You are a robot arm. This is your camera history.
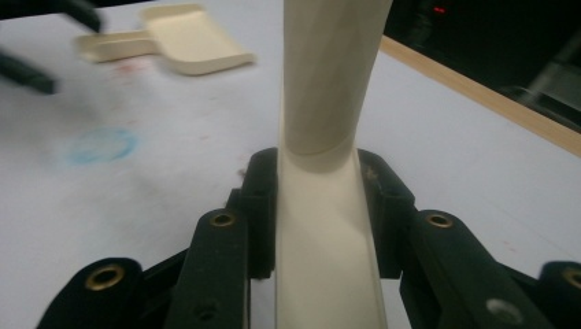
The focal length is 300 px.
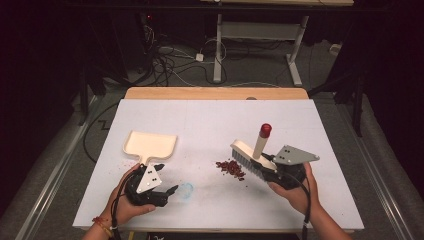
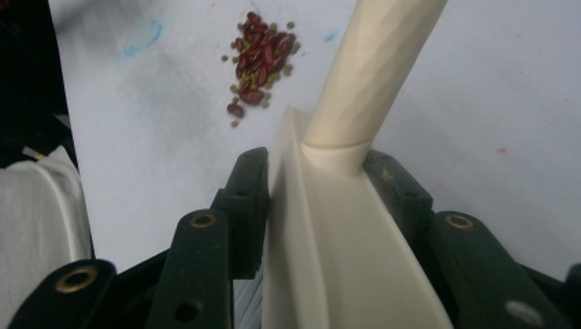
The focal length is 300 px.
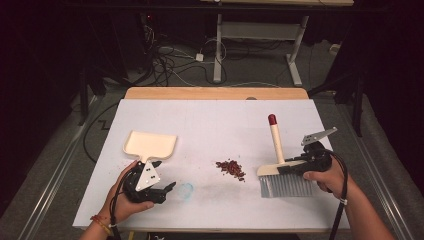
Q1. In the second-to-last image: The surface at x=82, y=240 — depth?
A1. The surface at x=82, y=240 sits about 259 mm away.

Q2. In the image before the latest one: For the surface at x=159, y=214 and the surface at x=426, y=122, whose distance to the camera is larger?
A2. The surface at x=159, y=214 is farther.

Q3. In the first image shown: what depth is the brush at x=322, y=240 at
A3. Approximately 81 mm.

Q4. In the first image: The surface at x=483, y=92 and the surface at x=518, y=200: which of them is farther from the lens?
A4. It's the surface at x=483, y=92.

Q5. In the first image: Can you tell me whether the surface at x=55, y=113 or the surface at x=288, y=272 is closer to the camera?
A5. The surface at x=288, y=272, I think.

